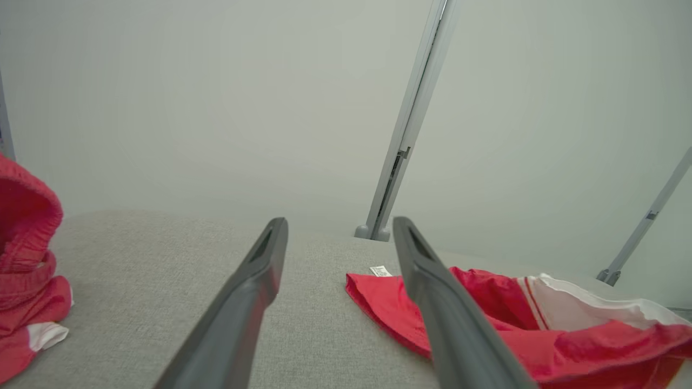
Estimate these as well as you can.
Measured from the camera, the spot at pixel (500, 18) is 640 mm away.
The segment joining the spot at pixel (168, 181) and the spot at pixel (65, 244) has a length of 455 mm.
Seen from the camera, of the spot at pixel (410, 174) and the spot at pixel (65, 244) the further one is the spot at pixel (410, 174).
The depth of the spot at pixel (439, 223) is 865 mm.
